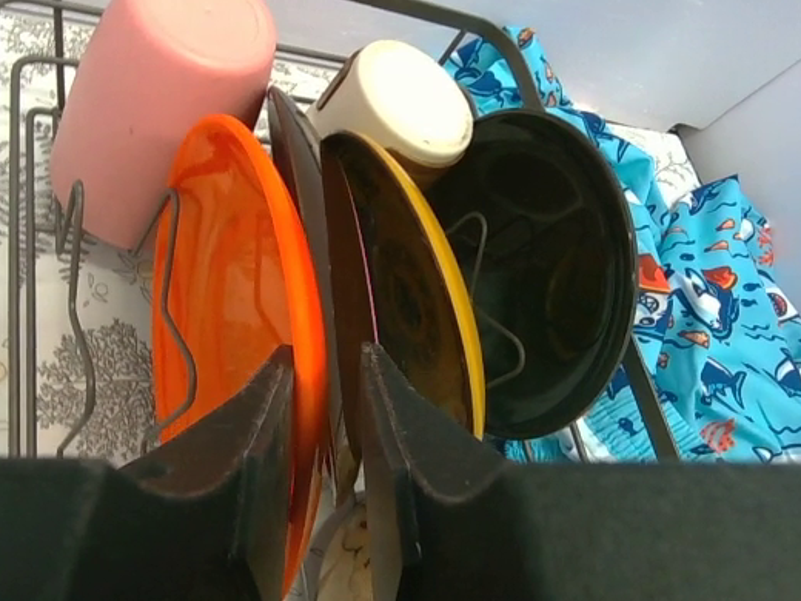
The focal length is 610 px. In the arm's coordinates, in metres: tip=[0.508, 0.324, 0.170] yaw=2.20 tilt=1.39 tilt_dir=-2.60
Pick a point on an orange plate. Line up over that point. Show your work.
Orange plate: pixel (244, 282)
Where the gripper would land: (329, 358)
Gap right in the picture ≈ -0.014 m
Gap up in the picture ≈ 0.035 m
Picture right, in the arm's axes = (cos(yaw), sin(yaw)) = (cos(2.20), sin(2.20)) = (-0.589, 0.808)
Picture up, in the arm's axes = (-sin(yaw), cos(yaw)) = (-0.808, -0.589)
Move = gap right × picture right + gap up × picture up = -0.014 × (-0.589, 0.808) + 0.035 × (-0.808, -0.589) = (-0.020, -0.032) m
New position = tip + move = (0.508, 0.324) + (-0.020, -0.032) = (0.488, 0.292) m
Distance to move = √((-0.020)² + (-0.032)²) = 0.038 m
Already lined up (within 0.02 m)? 0.038 ≥ 0.02, so no
